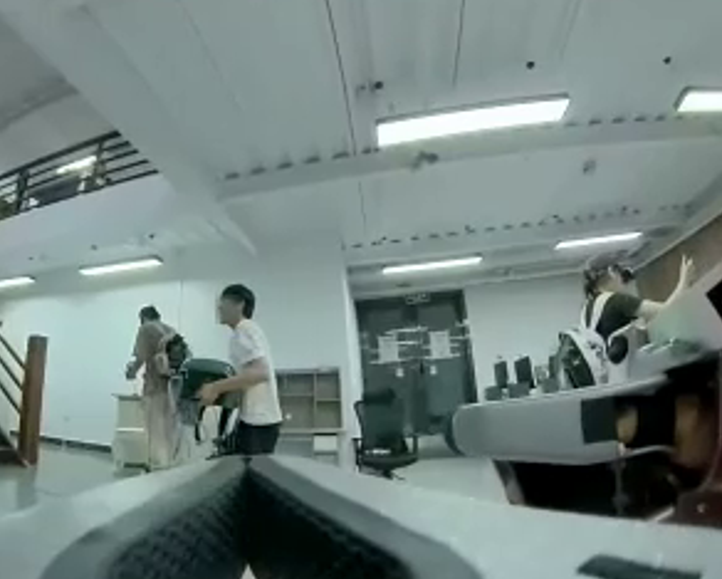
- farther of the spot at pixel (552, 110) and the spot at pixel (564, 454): spot at pixel (552, 110)
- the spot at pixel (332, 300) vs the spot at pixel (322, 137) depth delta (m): 1.35
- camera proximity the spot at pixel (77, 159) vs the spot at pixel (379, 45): spot at pixel (379, 45)
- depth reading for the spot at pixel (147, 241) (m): 3.83
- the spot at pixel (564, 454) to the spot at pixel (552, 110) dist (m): 2.58
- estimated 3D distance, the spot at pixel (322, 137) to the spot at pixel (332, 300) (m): 1.87
